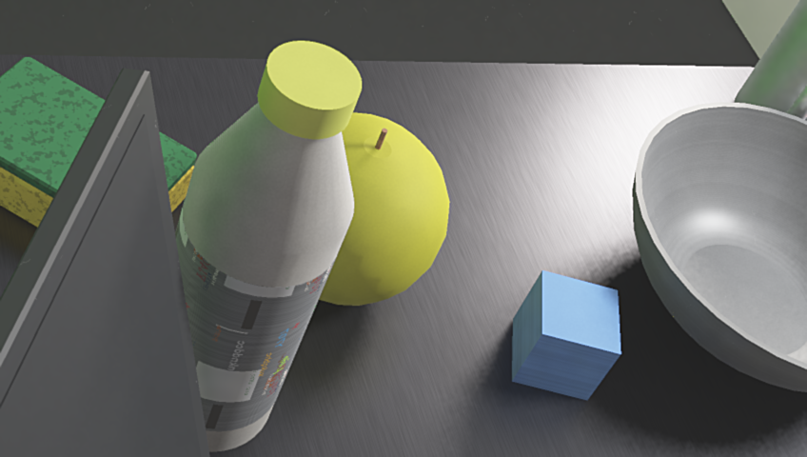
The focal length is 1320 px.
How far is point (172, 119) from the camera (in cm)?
62.4
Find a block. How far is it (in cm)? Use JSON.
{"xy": [565, 335], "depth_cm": 56.1}
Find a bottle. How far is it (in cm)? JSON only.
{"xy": [265, 234], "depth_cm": 42.2}
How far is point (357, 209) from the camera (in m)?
0.53
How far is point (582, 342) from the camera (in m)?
0.56
